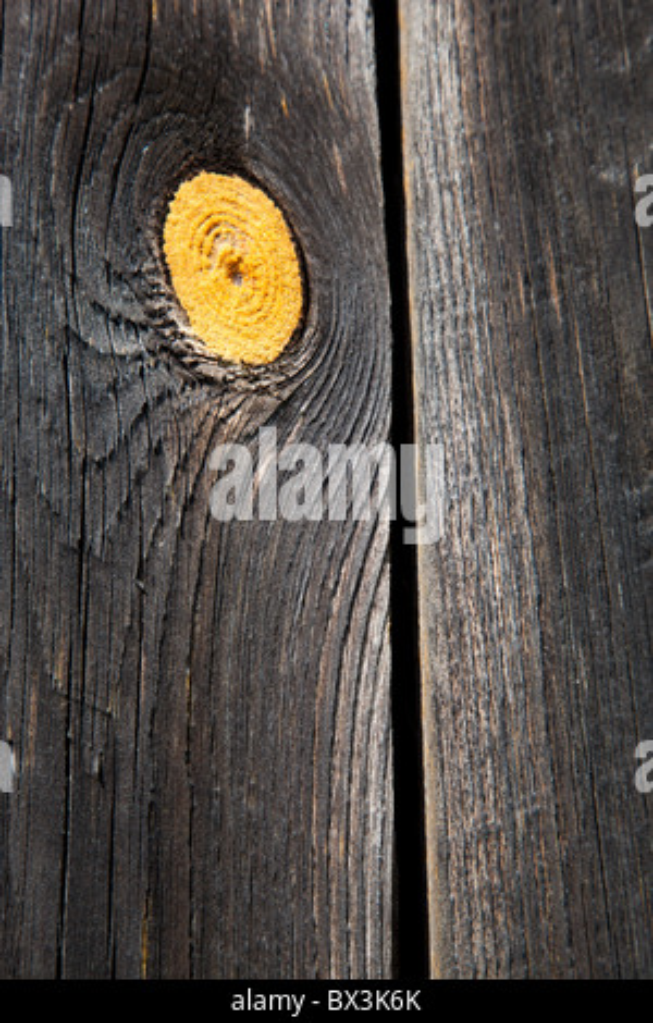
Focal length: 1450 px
The distance between the lens and the surface at column 479, row 290 is 26.9 cm.
In camera coordinates, the yellow knot in wood at pixel column 233, row 268 has a depth of 25.4 cm.
The range from the camera to the surface at column 438, row 492 is 26.2 cm.
In this image, the depth of the surface at column 519, row 136 is roughly 27.2 cm.
Looking through the camera, the surface at column 501, row 749 is about 25.6 cm away.
